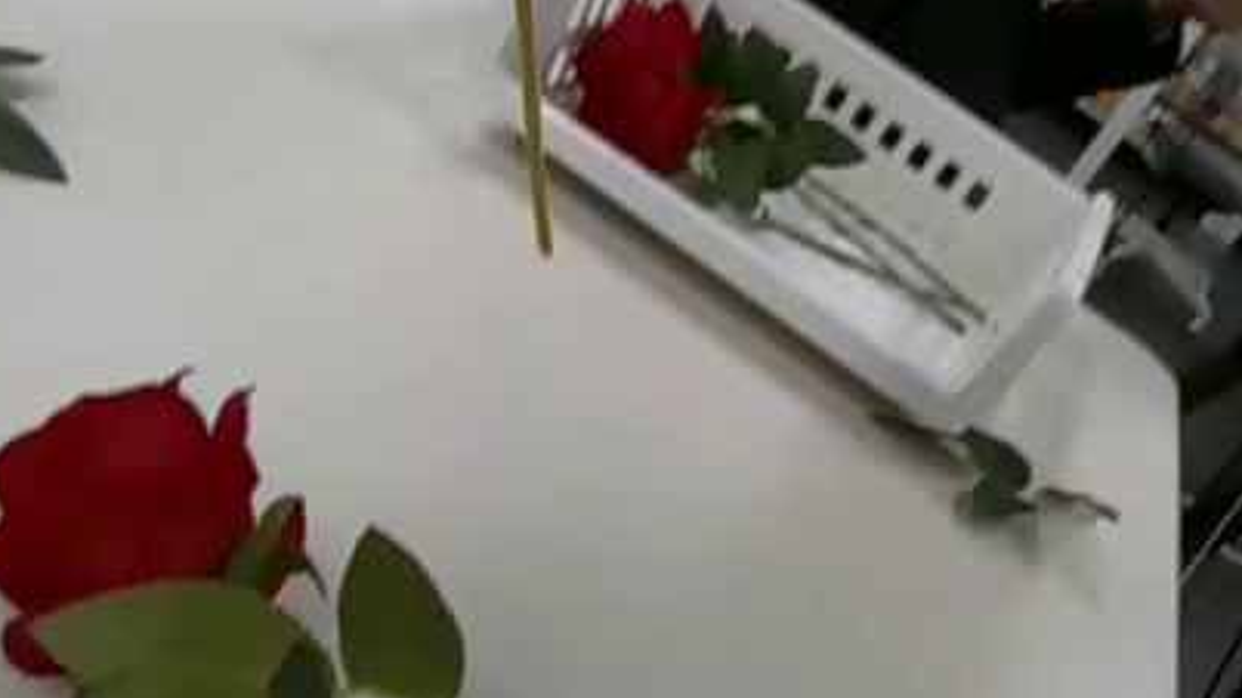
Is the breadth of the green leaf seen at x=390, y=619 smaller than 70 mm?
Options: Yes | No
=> Yes
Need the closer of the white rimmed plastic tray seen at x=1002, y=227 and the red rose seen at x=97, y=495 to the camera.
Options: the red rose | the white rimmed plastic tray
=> the red rose
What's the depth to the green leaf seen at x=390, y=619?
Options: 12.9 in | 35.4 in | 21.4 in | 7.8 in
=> 12.9 in
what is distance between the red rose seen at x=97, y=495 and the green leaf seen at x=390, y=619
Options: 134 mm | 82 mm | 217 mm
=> 82 mm
